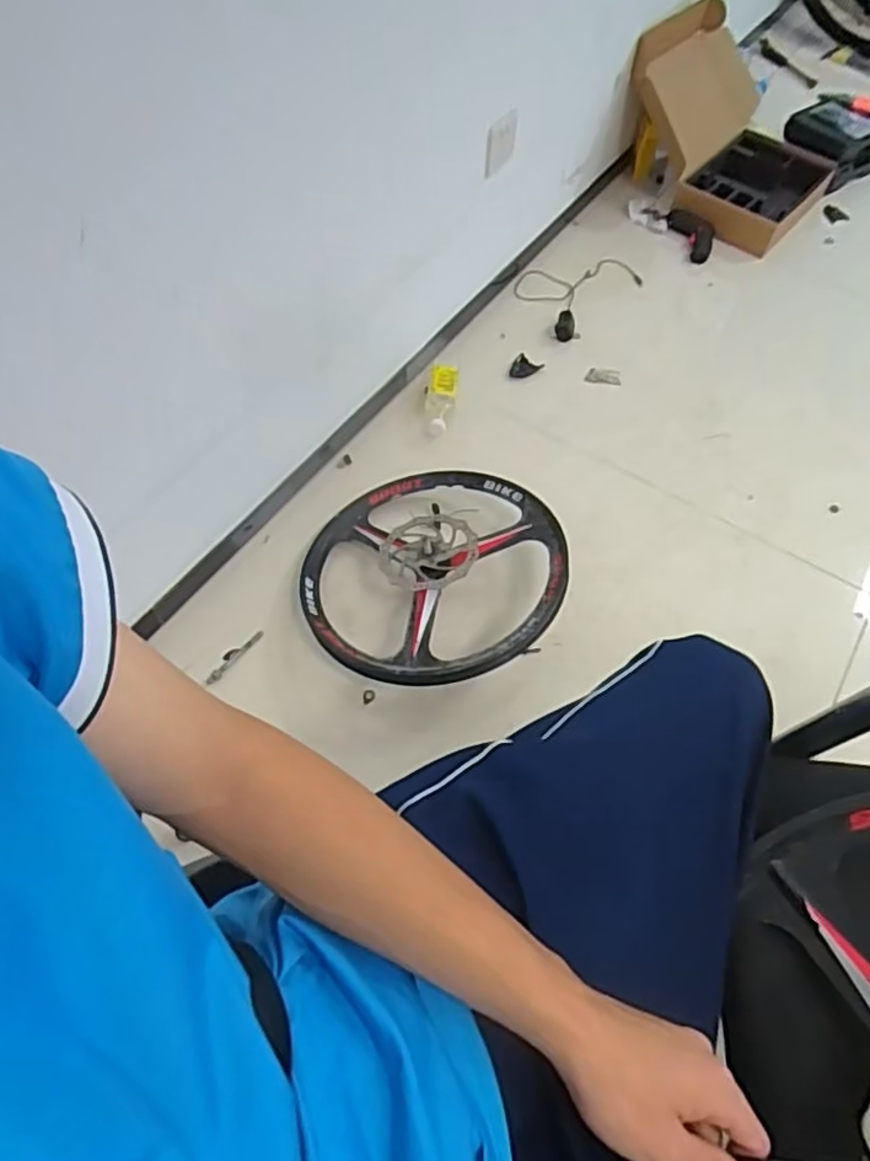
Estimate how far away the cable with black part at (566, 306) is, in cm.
165.0
